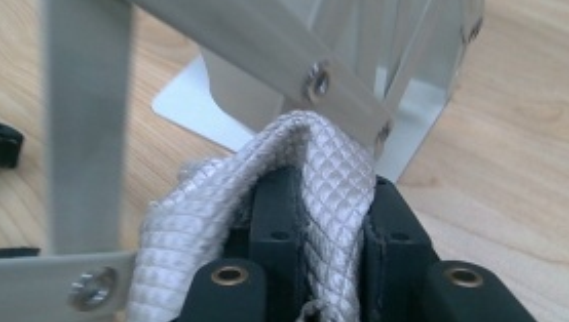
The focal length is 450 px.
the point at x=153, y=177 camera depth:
0.215 meters
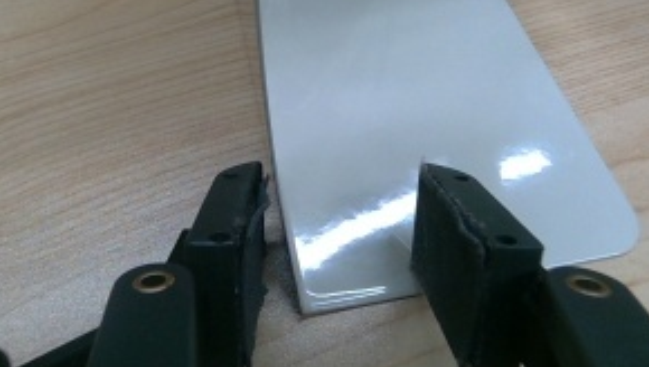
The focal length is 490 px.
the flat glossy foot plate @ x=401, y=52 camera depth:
0.147 meters
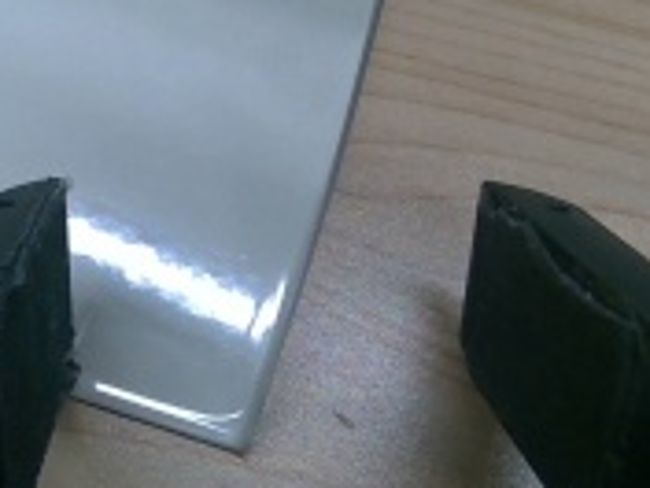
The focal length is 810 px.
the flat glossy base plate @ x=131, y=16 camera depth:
0.132 meters
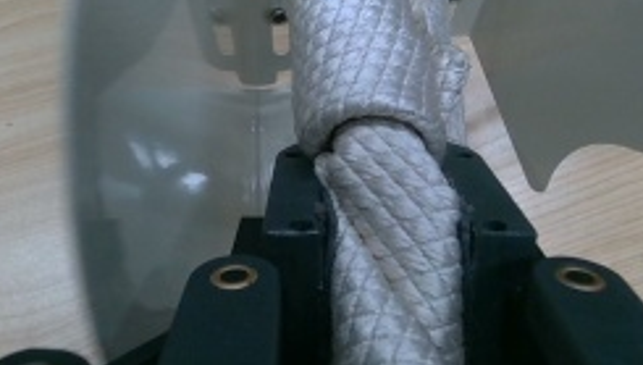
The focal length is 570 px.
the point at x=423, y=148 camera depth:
0.093 meters
